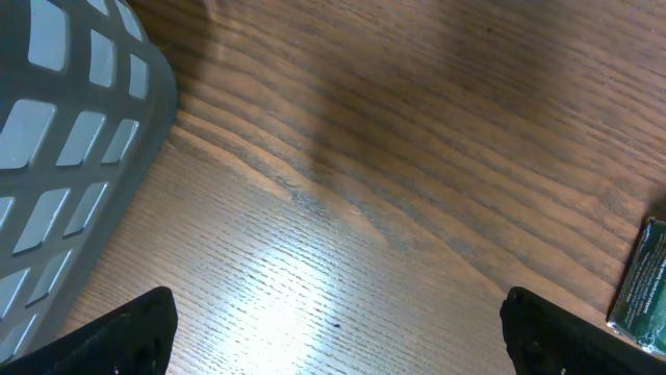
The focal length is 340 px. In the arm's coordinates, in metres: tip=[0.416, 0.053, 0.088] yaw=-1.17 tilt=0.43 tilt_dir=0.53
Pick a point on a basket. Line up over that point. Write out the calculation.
Basket: at (62, 136)
Going straight down, the gripper lands at: (344, 243)
Gap right in the picture ≈ -0.091 m
Gap up in the picture ≈ 0.050 m
Picture right, in the arm's axes = (cos(yaw), sin(yaw)) = (cos(-1.17), sin(-1.17)) = (0.390, -0.921)
Picture up, in the arm's axes = (-sin(yaw), cos(yaw)) = (0.921, 0.390)
Move = gap right · picture right + gap up · picture up = -0.091 · (0.390, -0.921) + 0.050 · (0.921, 0.390) = (0.011, 0.103) m
Target = tip + move = (0.416, 0.053) + (0.011, 0.103) = (0.427, 0.156) m
Length of the move = √(0.011² + 0.103²) = 0.104 m
Lined up already (within 0.02 m)? 0.104 ≥ 0.02, so no
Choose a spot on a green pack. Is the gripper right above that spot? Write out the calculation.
Green pack: at (644, 281)
Going straight down, the gripper lands at: (344, 243)
Gap right in the picture ≈ 0.155 m
Gap up in the picture ≈ -0.014 m
Picture right, in the arm's axes = (cos(yaw), sin(yaw)) = (cos(-1.17), sin(-1.17)) = (0.390, -0.921)
Picture up, in the arm's axes = (-sin(yaw), cos(yaw)) = (0.921, 0.390)
Move = gap right · picture right + gap up · picture up = 0.155 · (0.390, -0.921) + (-0.014) · (0.921, 0.390) = (0.048, -0.148) m
Target = tip + move = (0.416, 0.053) + (0.048, -0.148) = (0.464, -0.095) m
Length of the move = √(0.048² + (-0.148)²) = 0.156 m
Lined up (within 0.02 m)? 0.156 ≥ 0.02, so no
